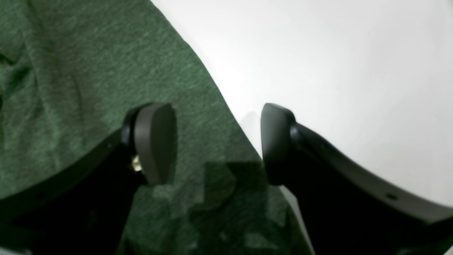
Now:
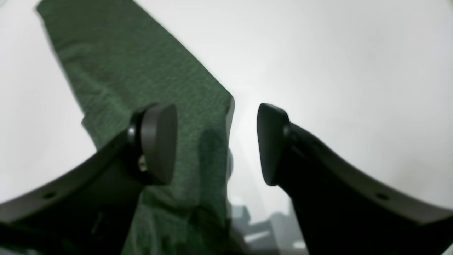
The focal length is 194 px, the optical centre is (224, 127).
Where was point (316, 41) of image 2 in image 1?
[277, 49]
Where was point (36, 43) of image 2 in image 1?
out of view
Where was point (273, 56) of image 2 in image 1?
[228, 56]
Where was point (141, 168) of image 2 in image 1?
on the gripper
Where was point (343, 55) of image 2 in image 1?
[303, 72]
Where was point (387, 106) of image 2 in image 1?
[338, 134]
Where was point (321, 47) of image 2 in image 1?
[282, 57]
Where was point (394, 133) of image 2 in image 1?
hidden
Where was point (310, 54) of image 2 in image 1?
[270, 63]
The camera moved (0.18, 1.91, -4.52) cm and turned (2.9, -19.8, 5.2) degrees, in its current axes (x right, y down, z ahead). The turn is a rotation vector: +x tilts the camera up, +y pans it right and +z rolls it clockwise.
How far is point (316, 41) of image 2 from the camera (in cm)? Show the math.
Same point in image 1: (277, 49)
Lens distortion: small
Without the rotation = (277, 49) rotated by (-2.9, 19.8, -5.2) degrees = (349, 40)
Parallax in x = 349 - 316 = 33 px
Pixels from centre = 349 - 224 = 125 px
Depth = (focal length * move right - pixels from centre * move ahead) / parallax = (194 * 0.18 - 125 * (-4.52)) / 33 = (34.92 - (-565)) / 33 = 599.92 / 33 = 18.2 cm
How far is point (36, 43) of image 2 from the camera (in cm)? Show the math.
Same point in image 1: out of view, so can't triangulate
Depth: about 29.9 cm
